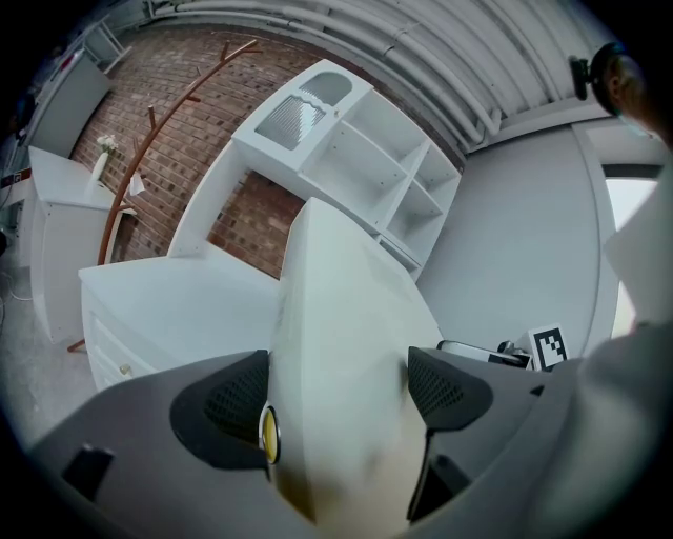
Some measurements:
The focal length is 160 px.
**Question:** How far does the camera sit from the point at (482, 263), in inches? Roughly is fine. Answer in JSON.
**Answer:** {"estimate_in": 30}

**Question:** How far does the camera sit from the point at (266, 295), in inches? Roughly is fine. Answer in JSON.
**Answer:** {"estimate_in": 30}

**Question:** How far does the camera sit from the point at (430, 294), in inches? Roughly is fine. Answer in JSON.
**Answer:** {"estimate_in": 39}

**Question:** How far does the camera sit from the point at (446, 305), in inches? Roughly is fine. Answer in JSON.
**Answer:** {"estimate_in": 34}

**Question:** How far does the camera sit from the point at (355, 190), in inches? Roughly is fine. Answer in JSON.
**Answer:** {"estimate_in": 32}

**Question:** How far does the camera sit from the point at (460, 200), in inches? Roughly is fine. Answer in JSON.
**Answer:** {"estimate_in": 42}

